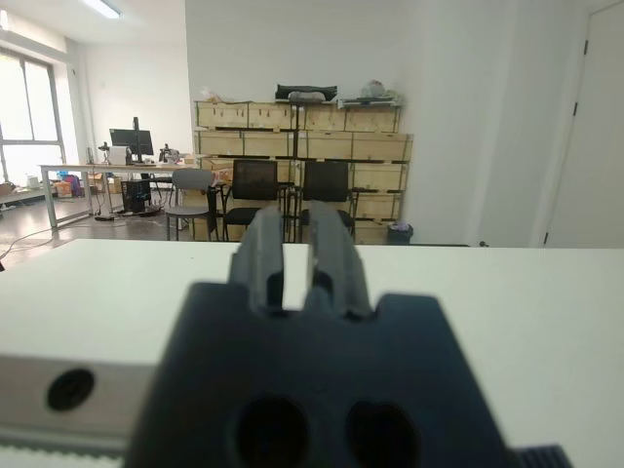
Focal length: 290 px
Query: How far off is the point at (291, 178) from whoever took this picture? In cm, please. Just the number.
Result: 277.4
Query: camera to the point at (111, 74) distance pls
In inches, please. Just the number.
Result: 174.8
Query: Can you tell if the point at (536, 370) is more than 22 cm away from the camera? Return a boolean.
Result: True
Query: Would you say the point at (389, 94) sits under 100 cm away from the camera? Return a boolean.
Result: False
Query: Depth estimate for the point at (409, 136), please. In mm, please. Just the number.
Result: 2521
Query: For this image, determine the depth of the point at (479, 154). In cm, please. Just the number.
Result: 242.3
